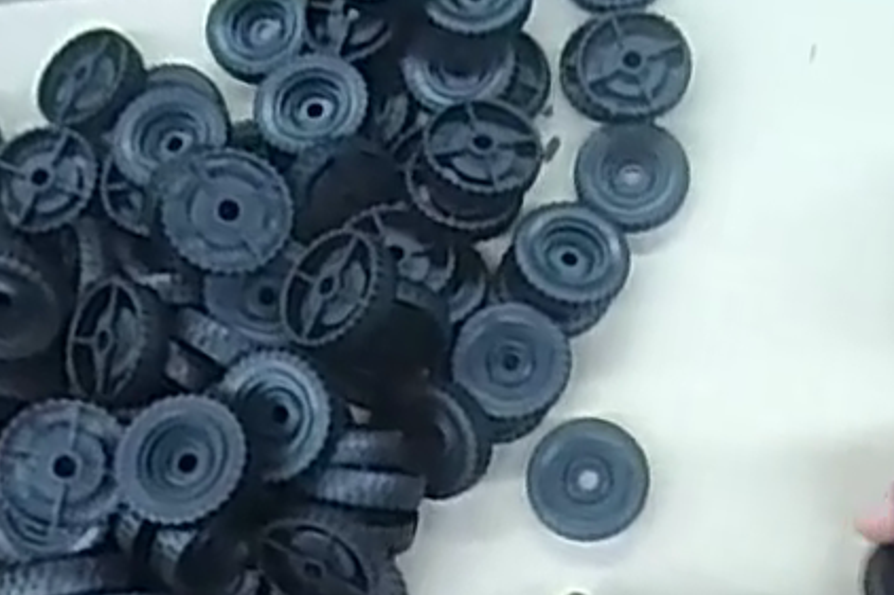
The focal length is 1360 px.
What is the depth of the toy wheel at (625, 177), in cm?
53.6
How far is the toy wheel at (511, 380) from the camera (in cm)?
50.3
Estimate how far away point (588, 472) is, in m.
0.495
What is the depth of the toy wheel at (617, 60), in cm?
53.5
